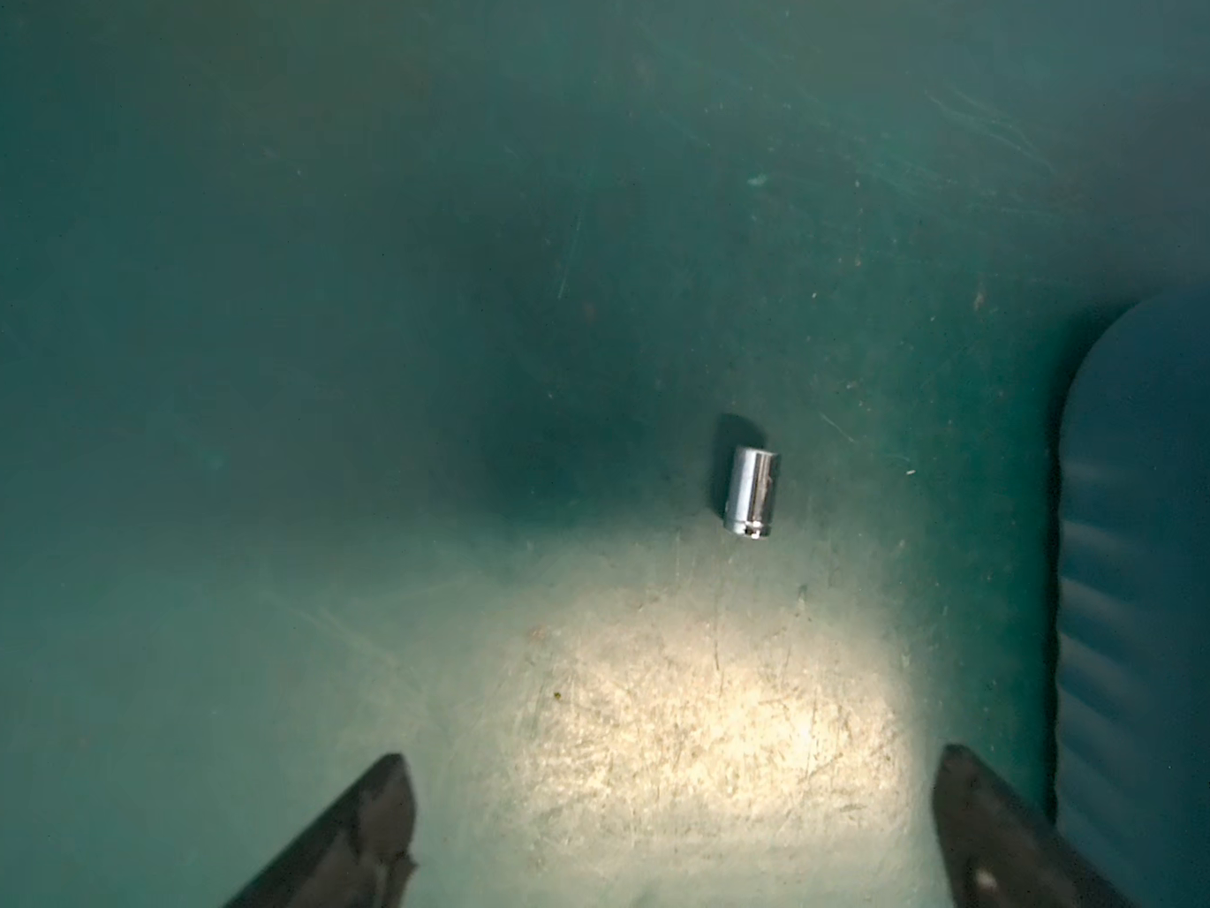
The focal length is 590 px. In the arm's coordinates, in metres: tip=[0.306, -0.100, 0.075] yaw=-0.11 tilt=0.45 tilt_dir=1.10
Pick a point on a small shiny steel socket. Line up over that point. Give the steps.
Small shiny steel socket: pixel (756, 464)
Where the gripper would land: (638, 592)
Offset right in the picture ~ 0.029 m
Offset up in the picture ~ 0.032 m
Picture right, in the arm's axes = (cos(yaw), sin(yaw)) = (cos(-0.11), sin(-0.11)) = (0.994, -0.110)
Picture up, in the arm's axes = (-sin(yaw), cos(yaw)) = (0.110, 0.994)
Move = offset right * picture right + offset up * picture up = 0.029 * (0.994, -0.110) + 0.032 * (0.110, 0.994) = (0.032, 0.029) m
Target = tip + move = (0.306, -0.100) + (0.032, 0.029) = (0.338, -0.071) m
Length of the move = sqrt(0.032**2 + 0.029**2) = 0.043 m
Lined up already (within 0.02 m)? 0.043 >= 0.02, so no
